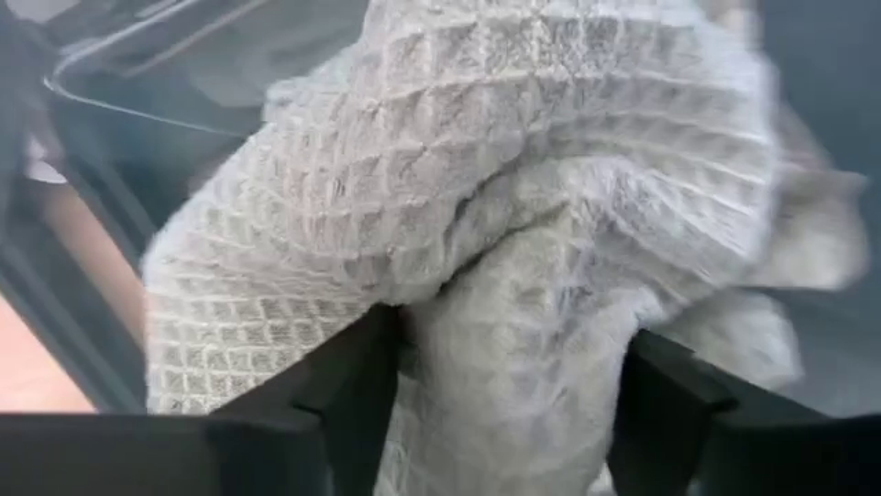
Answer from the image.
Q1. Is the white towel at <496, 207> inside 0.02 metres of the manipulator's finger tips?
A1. no

